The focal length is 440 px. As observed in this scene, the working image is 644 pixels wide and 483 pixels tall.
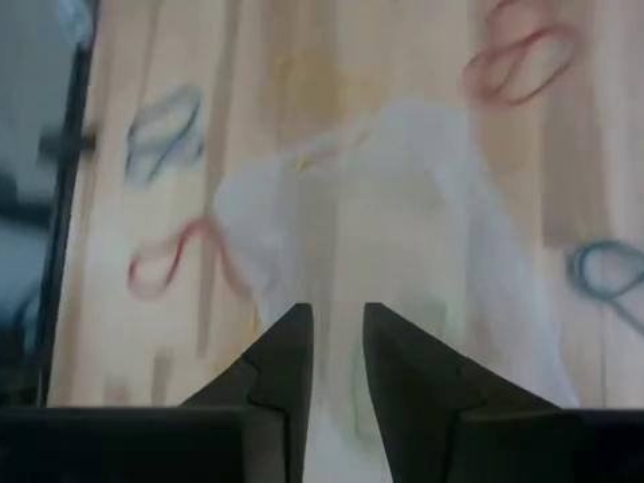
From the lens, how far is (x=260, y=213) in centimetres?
32.3

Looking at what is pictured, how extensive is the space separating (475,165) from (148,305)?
0.260 meters

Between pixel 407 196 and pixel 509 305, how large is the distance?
0.309 ft

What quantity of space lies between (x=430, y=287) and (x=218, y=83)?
0.747 feet

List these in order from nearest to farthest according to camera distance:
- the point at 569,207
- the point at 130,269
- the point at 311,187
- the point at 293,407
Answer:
1. the point at 293,407
2. the point at 569,207
3. the point at 311,187
4. the point at 130,269

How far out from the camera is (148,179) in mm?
349

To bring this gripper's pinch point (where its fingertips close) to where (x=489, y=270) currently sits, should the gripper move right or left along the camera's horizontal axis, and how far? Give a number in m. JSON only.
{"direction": "right", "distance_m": 0.101}

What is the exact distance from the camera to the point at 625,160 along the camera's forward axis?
275mm

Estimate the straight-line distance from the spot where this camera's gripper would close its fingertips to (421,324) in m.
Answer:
0.190

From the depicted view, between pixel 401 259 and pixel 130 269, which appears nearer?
pixel 401 259

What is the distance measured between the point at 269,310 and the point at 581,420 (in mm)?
281

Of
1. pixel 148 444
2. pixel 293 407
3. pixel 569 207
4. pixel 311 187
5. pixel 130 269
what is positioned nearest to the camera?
pixel 148 444

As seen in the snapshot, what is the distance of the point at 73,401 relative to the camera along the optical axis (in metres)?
0.336

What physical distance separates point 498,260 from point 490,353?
0.058 m

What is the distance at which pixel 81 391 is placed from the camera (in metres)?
0.335

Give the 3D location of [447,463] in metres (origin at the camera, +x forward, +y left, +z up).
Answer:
(0.062, -0.018, -0.032)

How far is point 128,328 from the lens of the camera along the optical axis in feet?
1.095

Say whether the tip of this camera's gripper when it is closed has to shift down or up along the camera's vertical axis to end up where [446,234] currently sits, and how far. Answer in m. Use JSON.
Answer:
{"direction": "up", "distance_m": 0.024}

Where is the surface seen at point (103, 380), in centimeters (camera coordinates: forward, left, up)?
(33.2, 17.2, -11.0)

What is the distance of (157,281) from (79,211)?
0.329ft

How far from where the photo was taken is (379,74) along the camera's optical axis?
1.043ft

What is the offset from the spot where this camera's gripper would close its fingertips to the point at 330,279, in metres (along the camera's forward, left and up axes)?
(0.194, -0.001, -0.007)

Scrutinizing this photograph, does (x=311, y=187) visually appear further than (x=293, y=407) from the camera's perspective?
Yes

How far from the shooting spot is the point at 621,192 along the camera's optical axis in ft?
0.894

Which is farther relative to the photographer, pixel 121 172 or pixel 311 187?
pixel 121 172

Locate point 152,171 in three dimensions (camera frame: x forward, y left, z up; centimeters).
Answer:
(34.9, 13.9, 5.8)

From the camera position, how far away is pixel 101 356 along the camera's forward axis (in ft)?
1.101
